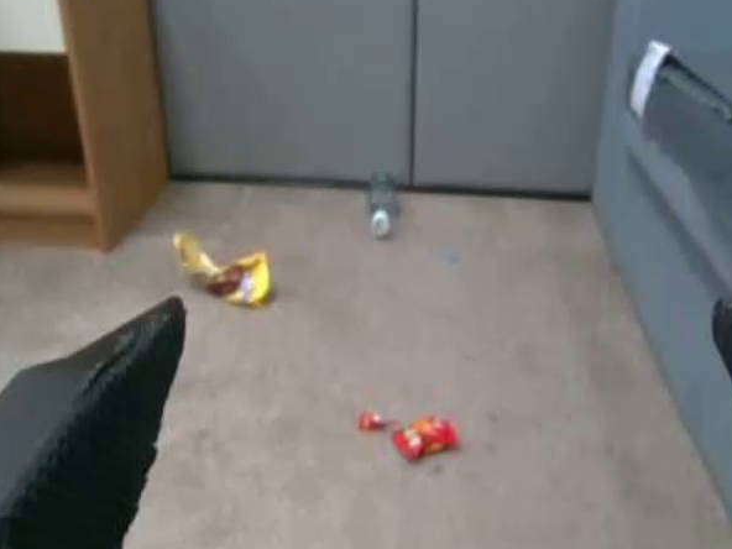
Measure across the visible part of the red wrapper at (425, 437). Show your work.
Actual size ≈ 7.5 cm
Edge pixels: (398, 447), (454, 428)
Size in pixels = √((454 - 398)² + (447 - 428)²) = 59 px
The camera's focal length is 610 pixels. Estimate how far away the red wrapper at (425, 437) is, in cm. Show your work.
Depth = focal length × actual size / size in pixels = 610 × 7.5 / 59 = 77.5 cm
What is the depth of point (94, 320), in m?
0.98
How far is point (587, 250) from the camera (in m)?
1.20
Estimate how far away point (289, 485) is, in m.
0.71
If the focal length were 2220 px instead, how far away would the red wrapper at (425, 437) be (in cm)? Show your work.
Depth = focal length × actual size / size in pixels = 2220 × 7.5 / 59 = 282.2 cm
